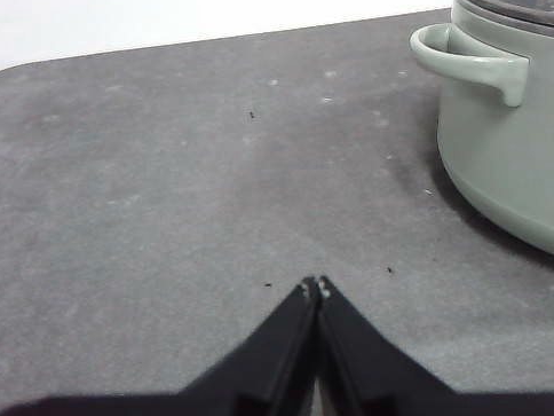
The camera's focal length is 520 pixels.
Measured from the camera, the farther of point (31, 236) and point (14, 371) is point (31, 236).
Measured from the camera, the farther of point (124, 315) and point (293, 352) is point (124, 315).
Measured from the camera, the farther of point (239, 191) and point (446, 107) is point (239, 191).
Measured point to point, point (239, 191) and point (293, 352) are 315 mm apart.
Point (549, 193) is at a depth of 263 mm.
